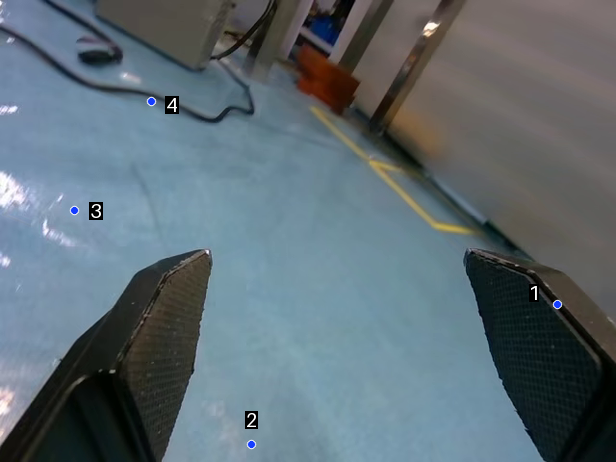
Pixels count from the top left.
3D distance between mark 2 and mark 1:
7 inches.
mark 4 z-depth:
18 inches.
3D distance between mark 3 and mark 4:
10 inches.
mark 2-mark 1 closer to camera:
Mark 1.
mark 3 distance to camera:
10 inches.
